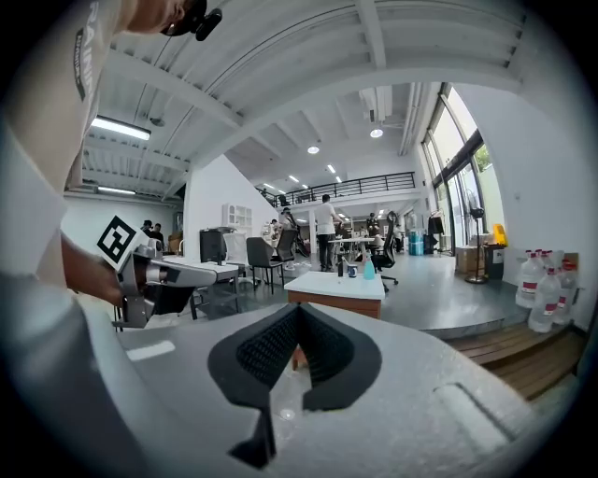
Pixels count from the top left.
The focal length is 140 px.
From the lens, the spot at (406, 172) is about 16.8 feet away.
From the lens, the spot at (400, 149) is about 16.0 feet away.
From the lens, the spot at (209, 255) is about 7.9 feet away.
